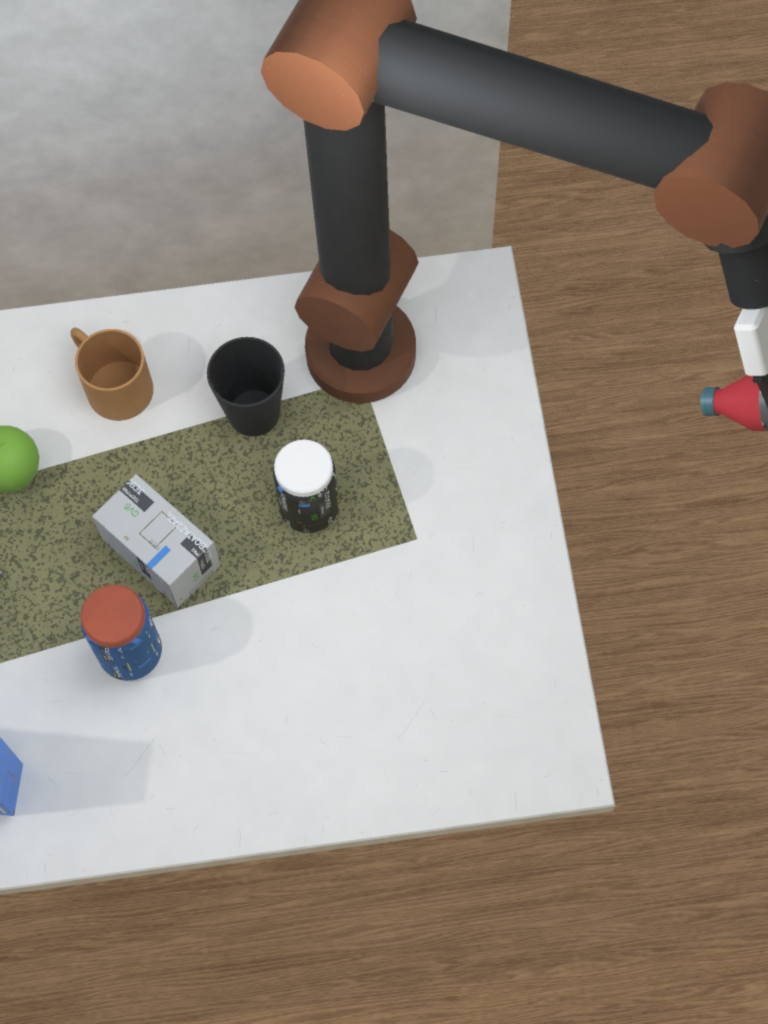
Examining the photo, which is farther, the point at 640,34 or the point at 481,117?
the point at 640,34

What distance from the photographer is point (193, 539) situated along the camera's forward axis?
1989 millimetres

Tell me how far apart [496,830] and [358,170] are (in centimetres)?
138.7

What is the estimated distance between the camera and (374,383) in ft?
6.896

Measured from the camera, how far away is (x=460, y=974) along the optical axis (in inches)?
107.30

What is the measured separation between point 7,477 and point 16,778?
0.345 metres

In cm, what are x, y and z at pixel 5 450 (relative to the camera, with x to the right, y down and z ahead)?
(-43.3, -7.0, 203.7)

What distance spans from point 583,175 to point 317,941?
4.760 feet

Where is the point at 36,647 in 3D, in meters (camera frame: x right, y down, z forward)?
(-0.395, 0.154, 2.023)

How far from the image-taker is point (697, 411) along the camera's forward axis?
10.080ft

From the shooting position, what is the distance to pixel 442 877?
2781 millimetres

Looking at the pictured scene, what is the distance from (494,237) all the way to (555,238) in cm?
11.0

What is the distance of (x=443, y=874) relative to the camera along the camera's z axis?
2783mm

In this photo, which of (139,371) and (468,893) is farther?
(468,893)

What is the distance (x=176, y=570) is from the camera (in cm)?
197.5

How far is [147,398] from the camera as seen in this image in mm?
2122

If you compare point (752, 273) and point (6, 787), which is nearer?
point (752, 273)
